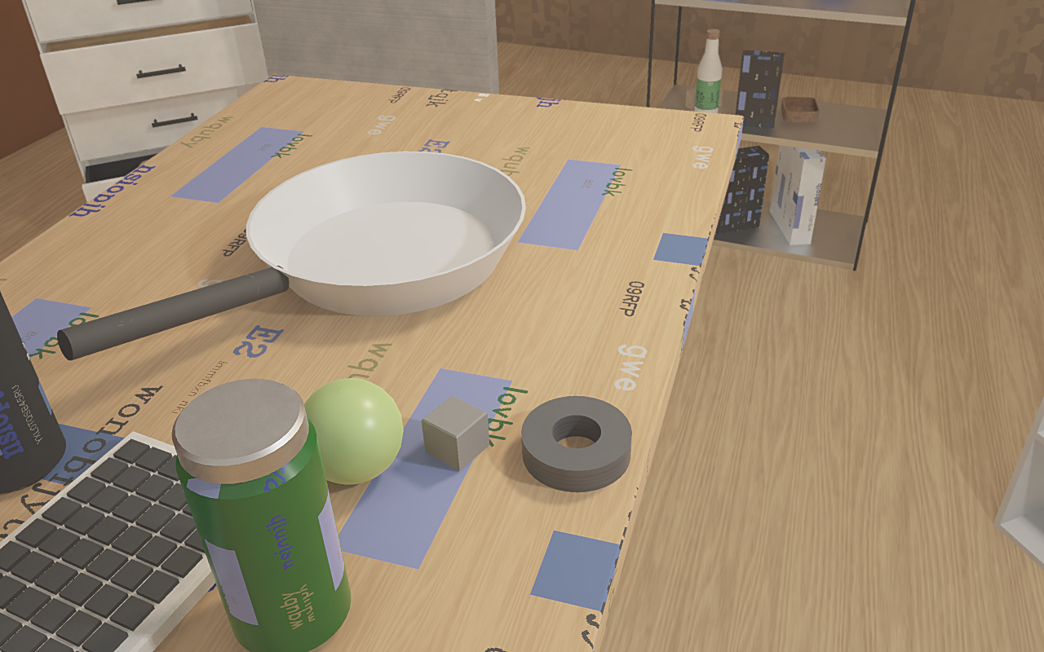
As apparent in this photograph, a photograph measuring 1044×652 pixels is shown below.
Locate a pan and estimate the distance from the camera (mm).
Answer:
[351,244], 825 mm

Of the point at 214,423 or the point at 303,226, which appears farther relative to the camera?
the point at 303,226

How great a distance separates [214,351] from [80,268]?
0.666 ft

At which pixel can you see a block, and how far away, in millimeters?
[455,433], 575 millimeters

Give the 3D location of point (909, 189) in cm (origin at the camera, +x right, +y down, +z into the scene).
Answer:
(115.5, -40.8, 271.3)

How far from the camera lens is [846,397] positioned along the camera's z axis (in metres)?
1.954

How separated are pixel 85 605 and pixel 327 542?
0.490ft

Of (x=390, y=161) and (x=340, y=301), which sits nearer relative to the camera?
(x=340, y=301)

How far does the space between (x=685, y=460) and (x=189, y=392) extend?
130.0 centimetres

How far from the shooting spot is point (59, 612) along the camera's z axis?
1.603 feet

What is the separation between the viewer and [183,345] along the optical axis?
712 mm

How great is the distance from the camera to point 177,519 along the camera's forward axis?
0.540 metres

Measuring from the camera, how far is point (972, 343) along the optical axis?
209.4 cm

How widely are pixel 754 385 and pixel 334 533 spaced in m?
1.647

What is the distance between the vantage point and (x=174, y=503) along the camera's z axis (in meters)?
0.551

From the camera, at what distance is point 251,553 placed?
42.6cm

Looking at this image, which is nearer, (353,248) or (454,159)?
(353,248)

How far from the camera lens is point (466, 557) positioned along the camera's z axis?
0.532 metres

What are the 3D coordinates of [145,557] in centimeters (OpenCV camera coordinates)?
(-21.4, 13.2, 51.7)
